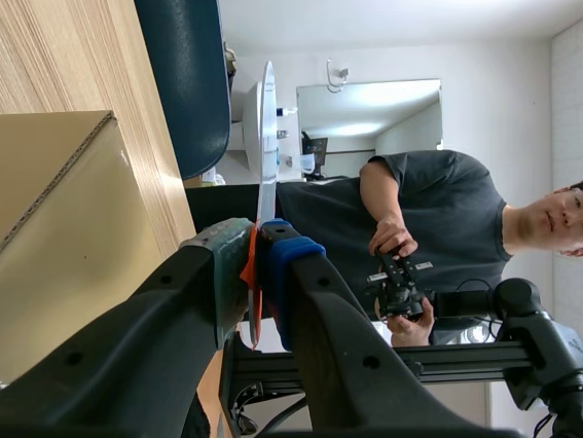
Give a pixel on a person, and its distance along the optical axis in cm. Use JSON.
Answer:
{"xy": [444, 217], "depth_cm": 103.1}

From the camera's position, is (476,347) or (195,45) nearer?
(195,45)

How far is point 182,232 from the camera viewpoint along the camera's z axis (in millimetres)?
573

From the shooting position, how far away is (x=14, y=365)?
9.3 centimetres

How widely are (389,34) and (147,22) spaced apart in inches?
90.68

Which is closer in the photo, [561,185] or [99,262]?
[99,262]

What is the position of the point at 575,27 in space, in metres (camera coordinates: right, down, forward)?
(1.690, -1.143, 2.360)

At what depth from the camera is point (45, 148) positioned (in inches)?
4.94

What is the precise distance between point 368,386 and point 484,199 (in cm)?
110.0

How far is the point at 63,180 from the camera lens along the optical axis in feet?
0.379

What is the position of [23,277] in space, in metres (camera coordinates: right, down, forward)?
(-0.065, 0.014, 0.097)

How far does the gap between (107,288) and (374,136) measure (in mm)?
3313

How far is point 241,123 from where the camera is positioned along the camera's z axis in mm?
2396

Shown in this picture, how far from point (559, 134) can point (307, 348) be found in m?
3.036

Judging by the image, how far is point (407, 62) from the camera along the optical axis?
264.7cm

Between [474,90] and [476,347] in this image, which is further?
[474,90]

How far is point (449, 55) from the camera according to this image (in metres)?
2.622

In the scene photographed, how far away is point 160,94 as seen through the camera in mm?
530
